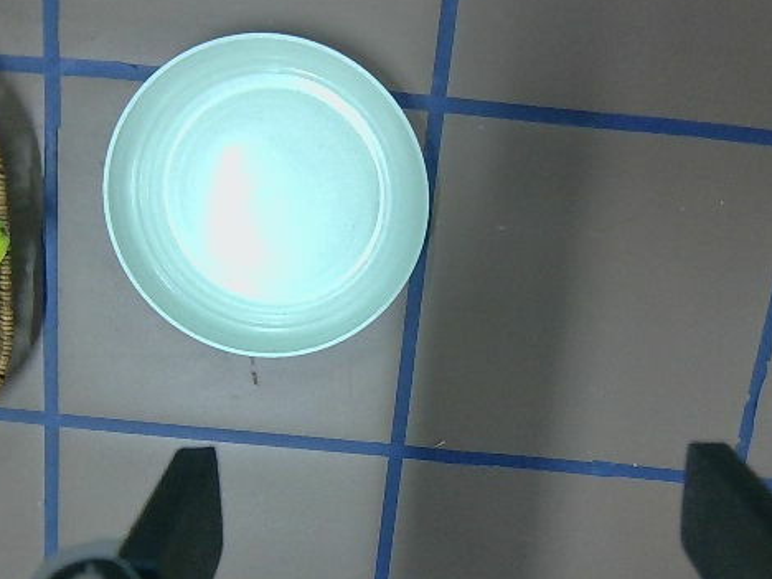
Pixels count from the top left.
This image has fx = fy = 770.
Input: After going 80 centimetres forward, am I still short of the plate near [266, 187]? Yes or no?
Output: no
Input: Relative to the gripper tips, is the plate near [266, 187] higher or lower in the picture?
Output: higher
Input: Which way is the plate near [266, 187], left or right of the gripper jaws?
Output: left
